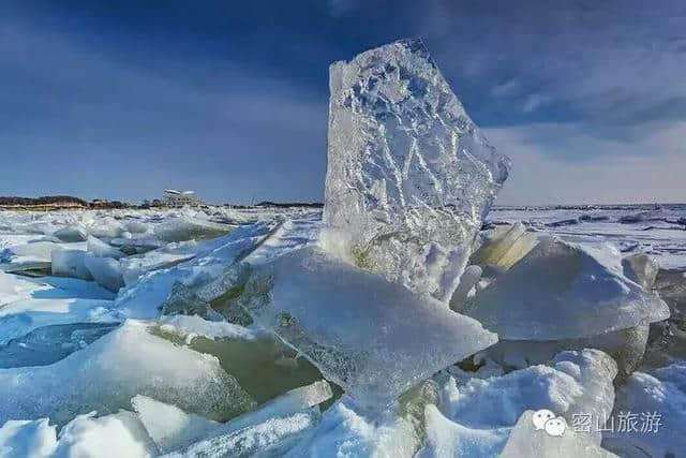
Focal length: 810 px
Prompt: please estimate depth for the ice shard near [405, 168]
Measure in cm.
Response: The camera is 254.5 centimetres from the ice shard near [405, 168].

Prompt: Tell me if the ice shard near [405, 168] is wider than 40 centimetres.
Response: yep

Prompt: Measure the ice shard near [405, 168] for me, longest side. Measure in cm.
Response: Somewhere around 82.0 centimetres.

